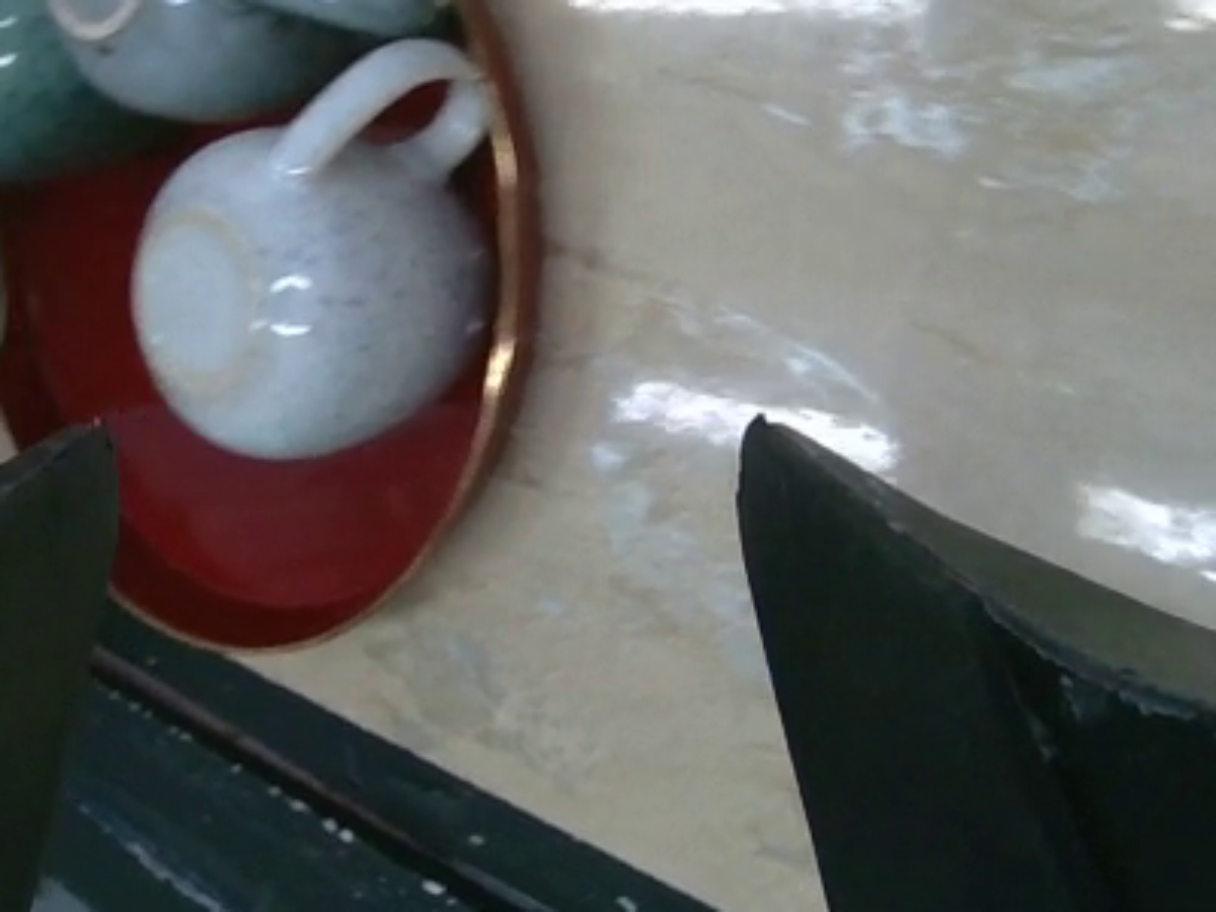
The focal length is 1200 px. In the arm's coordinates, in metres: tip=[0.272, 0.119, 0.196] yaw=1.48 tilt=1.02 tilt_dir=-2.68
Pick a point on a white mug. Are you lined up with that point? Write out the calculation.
White mug: pixel (311, 275)
Where the gripper would land, going straight down: (927, 334)
Offset right in the image ~ -0.130 m
Offset up in the image ~ 0.013 m
Image right, in the arm's axes = (cos(yaw), sin(yaw)) = (cos(1.48), sin(1.48)) = (0.091, 0.996)
Image up, in the arm's axes = (-sin(yaw), cos(yaw)) = (-0.996, 0.091)
Move = offset right * image right + offset up * image up = -0.130 * (0.091, 0.996) + 0.013 * (-0.996, 0.091) = (-0.025, -0.128) m
New position = tip + move = (0.272, 0.119) + (-0.025, -0.128) = (0.247, -0.009) m
Distance to move = sqrt((-0.025)**2 + (-0.128)**2) = 0.130 m
Lined up (within 0.02 m)? 0.130 >= 0.02, so no
